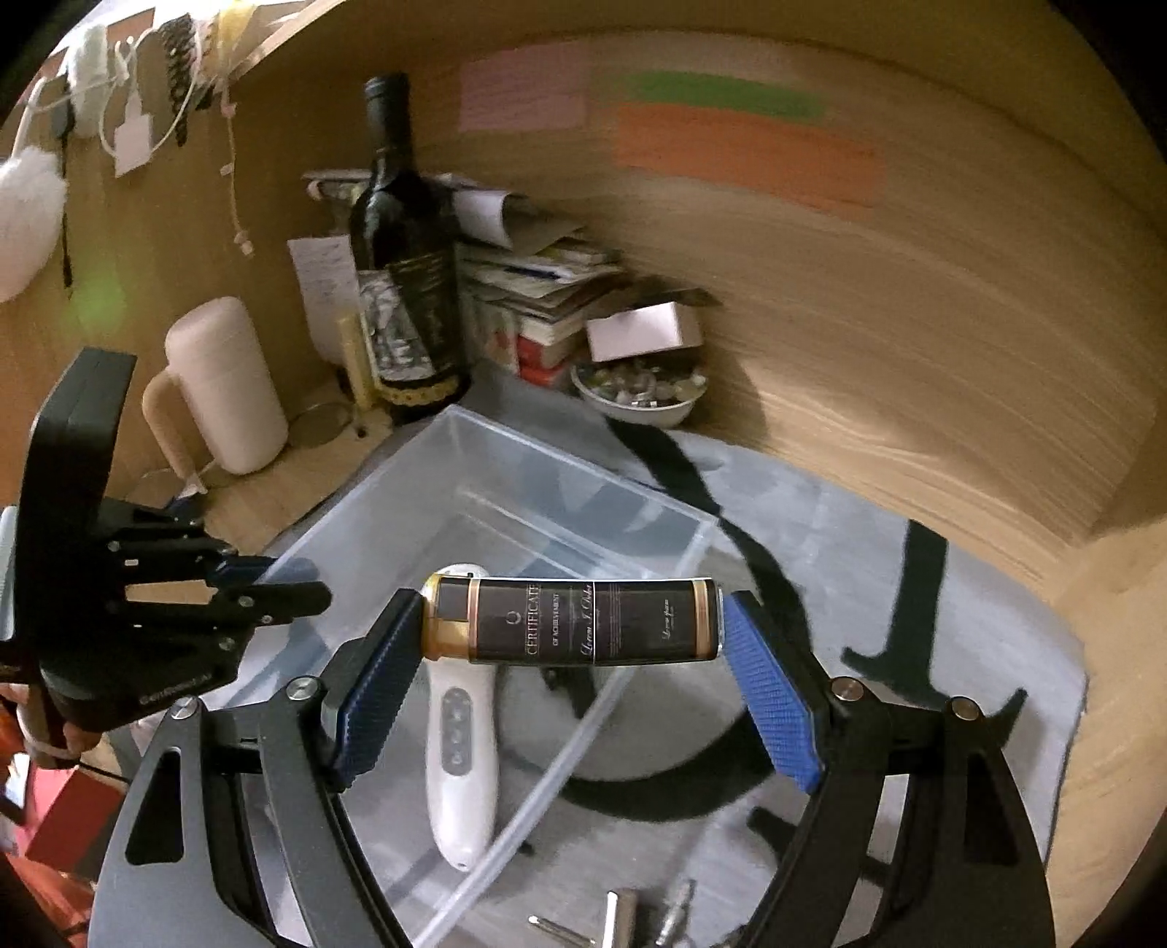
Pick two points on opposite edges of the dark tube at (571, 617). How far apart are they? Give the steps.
True size ≈ 2.3 cm
Opposite edges: (569, 667), (573, 580)
Size in the image = sqrt((573 - 569)^2 + (667 - 580)^2) = 87 px
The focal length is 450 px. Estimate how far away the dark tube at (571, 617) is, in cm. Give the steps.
Distance = focal length * true size / size in the image = 450 * 2.3 / 87 = 11.9 cm
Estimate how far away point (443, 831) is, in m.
0.148
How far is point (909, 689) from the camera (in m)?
0.200
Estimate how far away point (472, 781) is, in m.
0.165
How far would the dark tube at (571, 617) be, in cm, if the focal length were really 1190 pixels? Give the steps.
Distance = focal length * true size / size in the image = 1190 * 2.3 / 87 = 31.5 cm
